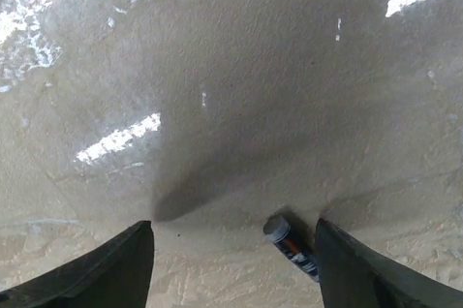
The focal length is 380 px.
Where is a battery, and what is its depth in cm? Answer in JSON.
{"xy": [280, 232], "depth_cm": 14.9}
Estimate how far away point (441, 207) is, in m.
0.139
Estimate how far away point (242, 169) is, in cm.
13.7
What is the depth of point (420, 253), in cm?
15.3
